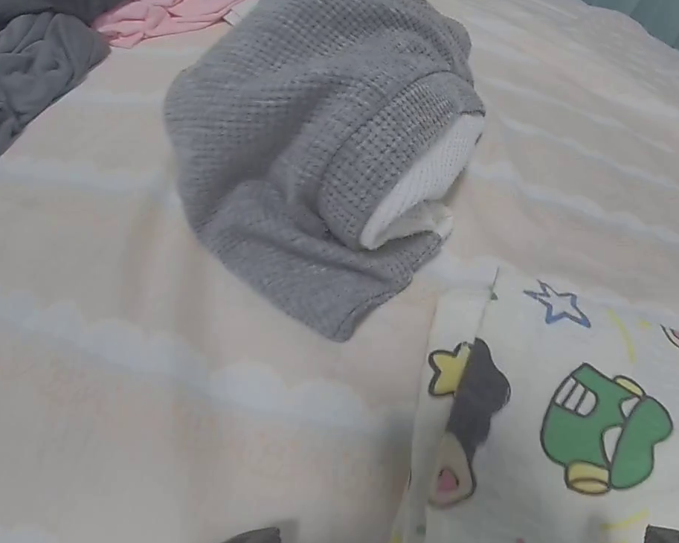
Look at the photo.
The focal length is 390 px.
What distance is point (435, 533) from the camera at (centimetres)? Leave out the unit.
8.6

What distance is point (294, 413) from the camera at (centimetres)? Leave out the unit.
12.4

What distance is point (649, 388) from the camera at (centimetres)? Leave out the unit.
10.4

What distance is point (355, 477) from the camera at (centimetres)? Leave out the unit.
11.0

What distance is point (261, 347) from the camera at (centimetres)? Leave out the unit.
14.0

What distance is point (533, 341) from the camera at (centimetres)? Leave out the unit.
11.7

